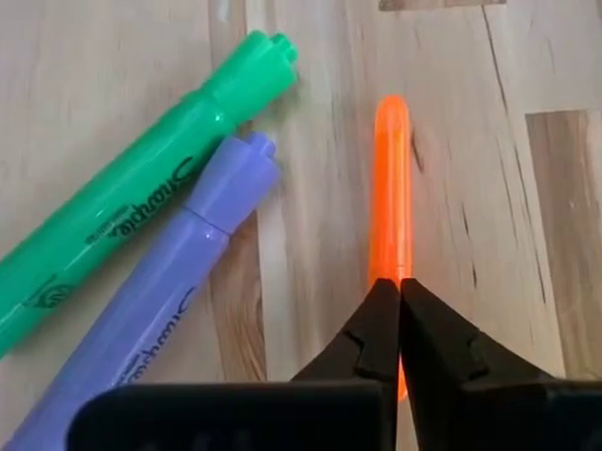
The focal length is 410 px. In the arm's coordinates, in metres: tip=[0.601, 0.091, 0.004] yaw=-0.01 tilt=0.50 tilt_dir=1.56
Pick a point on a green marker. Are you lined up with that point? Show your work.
Green marker: at (38, 274)
Where the gripper would land: (395, 296)
Offset right in the picture ≈ -0.079 m
Offset up in the picture ≈ 0.004 m
Picture right, in the arm's axes = (cos(yaw), sin(yaw)) = (cos(-0.01), sin(-0.01)) = (1.000, -0.010)
Picture up, in the arm's axes = (-sin(yaw), cos(yaw)) = (0.010, 1.000)
Move = offset right × picture right + offset up × picture up = -0.079 × (1.000, -0.010) + 0.004 × (0.010, 1.000) = (-0.079, 0.005) m
New position = tip + move = (0.601, 0.091) + (-0.079, 0.005) = (0.522, 0.096) m
Length of the move = √((-0.079)² + 0.005²) = 0.079 m
Lined up (within 0.02 m)? 0.079 ≥ 0.02, so no
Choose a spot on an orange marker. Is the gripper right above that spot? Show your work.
Orange marker: at (393, 231)
Where the gripper would land: (395, 296)
Offset right in the picture ≈ -0.001 m
Offset up in the picture ≈ 0.016 m
Picture right, in the arm's axes = (cos(yaw), sin(yaw)) = (cos(-0.01), sin(-0.01)) = (1.000, -0.010)
Picture up, in the arm's axes = (-sin(yaw), cos(yaw)) = (0.010, 1.000)
Move = offset right × picture right + offset up × picture up = -0.001 × (1.000, -0.010) + 0.016 × (0.010, 1.000) = (-0.001, 0.016) m
New position = tip + move = (0.601, 0.091) + (-0.001, 0.016) = (0.600, 0.107) m
Length of the move = √((-0.001)² + 0.016²) = 0.016 m
Lined up (within 0.02 m)? 0.016 < 0.02, so yes
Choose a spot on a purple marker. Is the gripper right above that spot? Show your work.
Purple marker: at (122, 343)
Where the gripper would land: (395, 296)
Offset right in the picture ≈ -0.060 m
Offset up in the picture ≈ -0.011 m
Picture right, in the arm's axes = (cos(yaw), sin(yaw)) = (cos(-0.01), sin(-0.01)) = (1.000, -0.010)
Picture up, in the arm's axes = (-sin(yaw), cos(yaw)) = (0.010, 1.000)
Move = offset right × picture right + offset up × picture up = -0.060 × (1.000, -0.010) + (-0.011) × (0.010, 1.000) = (-0.060, -0.010) m
New position = tip + move = (0.601, 0.091) + (-0.060, -0.010) = (0.541, 0.081) m
Length of the move = √((-0.060)² + (-0.010)²) = 0.061 m
Lined up (within 0.02 m)? 0.061 ≥ 0.02, so no
